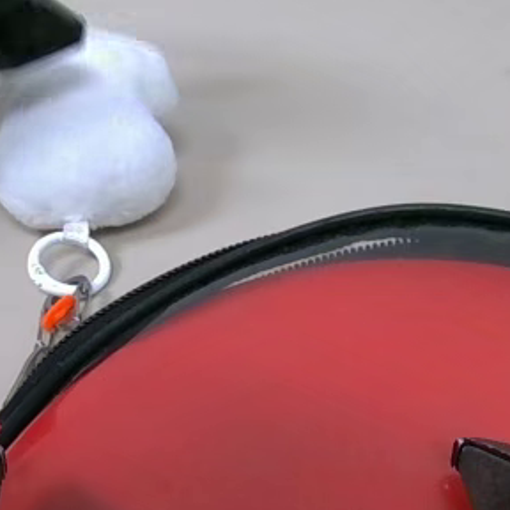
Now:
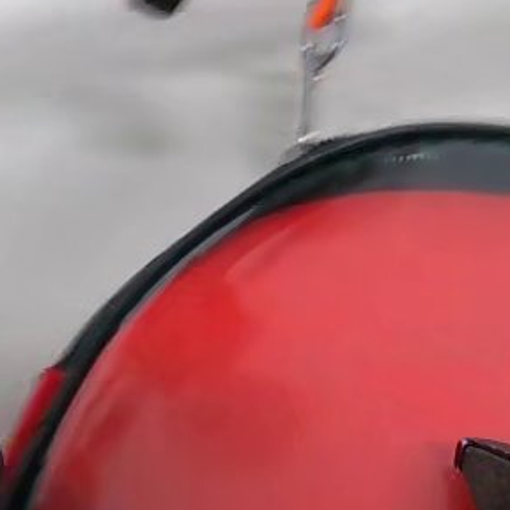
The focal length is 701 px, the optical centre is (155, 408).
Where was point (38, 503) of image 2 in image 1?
moved
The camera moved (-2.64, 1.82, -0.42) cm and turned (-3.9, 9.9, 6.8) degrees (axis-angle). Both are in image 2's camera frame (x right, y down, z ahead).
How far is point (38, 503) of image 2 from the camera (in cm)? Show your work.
Match in image 1: it moved, so can't triangulate
Depth by eye ~ 10.1 cm
